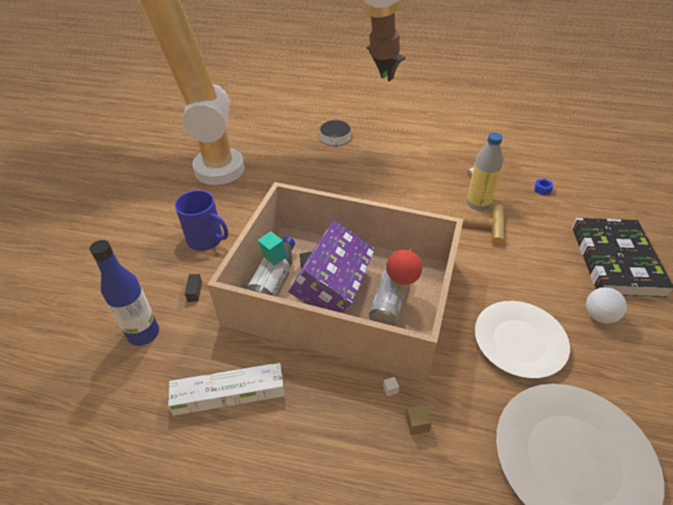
more distant: the bottle at pixel (485, 173) or the box at pixel (333, 270) - the bottle
closest to lens, pixel (108, 209) or the block at pixel (272, 248) - the block at pixel (272, 248)
the can at pixel (387, 300) distance from lens - 90.6 cm
camera proximity pixel (557, 268) vs pixel (124, 282) - pixel (124, 282)
